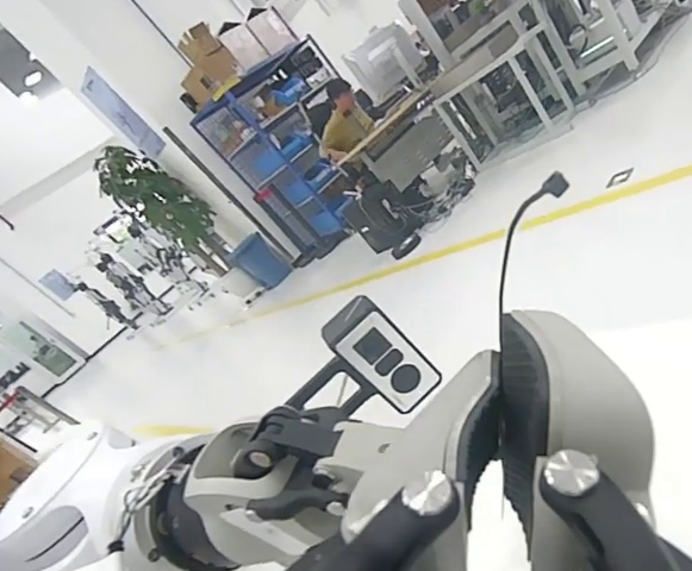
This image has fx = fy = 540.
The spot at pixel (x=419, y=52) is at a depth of 4.24 m.
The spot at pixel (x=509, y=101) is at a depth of 3.97 m.
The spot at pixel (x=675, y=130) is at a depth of 2.33 m.
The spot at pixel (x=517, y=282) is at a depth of 2.29 m.
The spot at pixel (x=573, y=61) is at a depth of 3.60 m.
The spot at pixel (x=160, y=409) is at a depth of 4.65 m.
